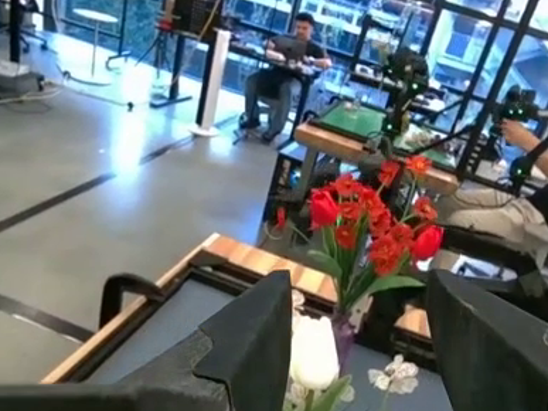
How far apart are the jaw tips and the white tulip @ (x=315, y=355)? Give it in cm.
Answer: Approximately 21.0 cm.
